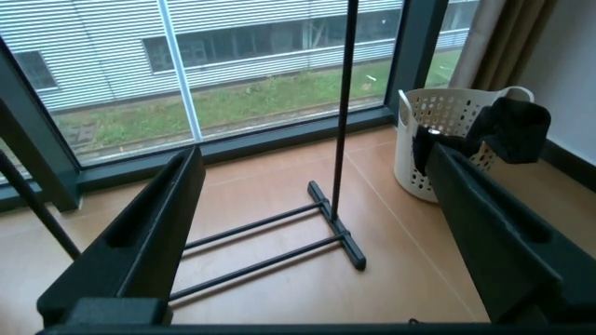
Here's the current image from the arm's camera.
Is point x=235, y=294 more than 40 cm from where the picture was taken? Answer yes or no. yes
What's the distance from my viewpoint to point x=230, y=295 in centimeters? about 72 cm
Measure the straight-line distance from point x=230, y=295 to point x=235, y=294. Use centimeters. about 1 cm
